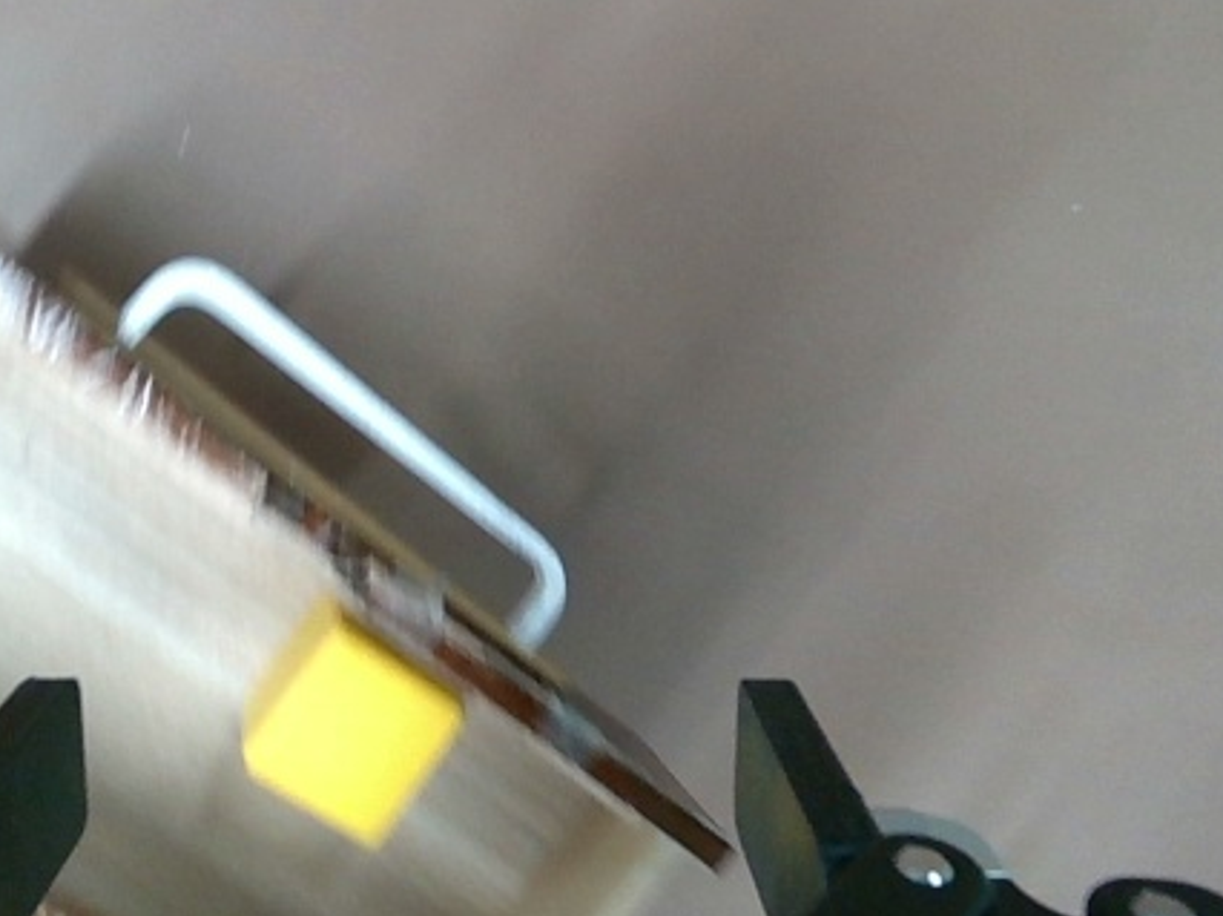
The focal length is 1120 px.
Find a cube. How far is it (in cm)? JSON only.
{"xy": [351, 730], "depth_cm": 33.3}
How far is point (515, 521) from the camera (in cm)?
51.1
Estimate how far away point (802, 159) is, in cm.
53.0
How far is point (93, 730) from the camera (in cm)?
34.6
